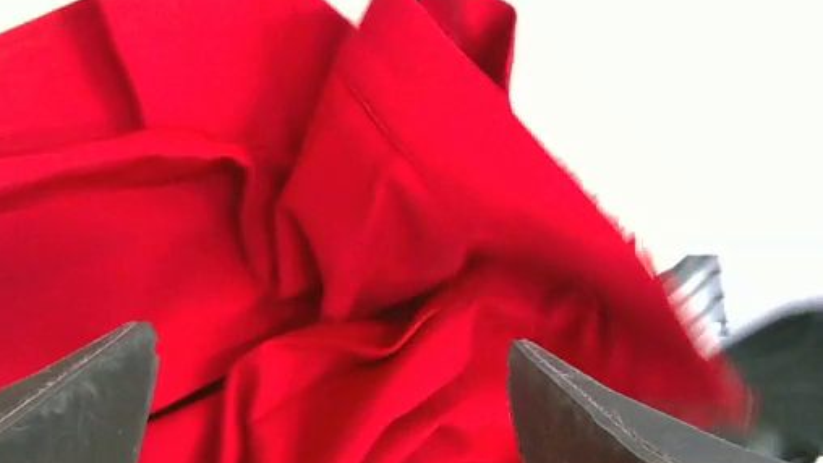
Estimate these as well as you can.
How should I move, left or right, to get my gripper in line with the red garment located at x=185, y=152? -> Left
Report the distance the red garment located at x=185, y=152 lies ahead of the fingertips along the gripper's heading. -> Approx. 0.110 metres
